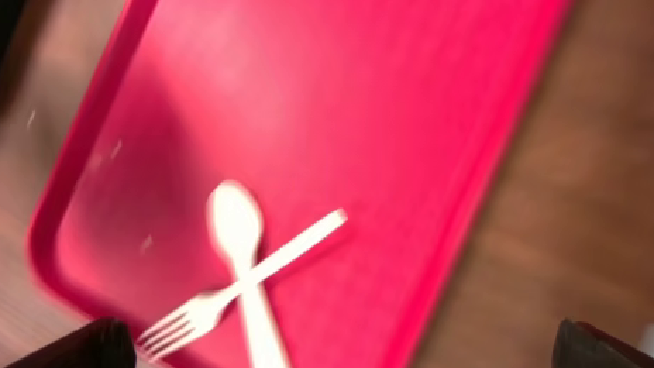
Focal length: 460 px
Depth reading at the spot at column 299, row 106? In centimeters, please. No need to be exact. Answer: Somewhere near 33 cm.
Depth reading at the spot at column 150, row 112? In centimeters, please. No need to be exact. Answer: Somewhere near 36 cm.
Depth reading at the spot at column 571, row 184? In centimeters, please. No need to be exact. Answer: Somewhere near 29 cm.
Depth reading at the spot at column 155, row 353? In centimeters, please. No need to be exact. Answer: Somewhere near 34 cm.
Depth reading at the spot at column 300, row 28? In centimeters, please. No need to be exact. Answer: Somewhere near 34 cm.
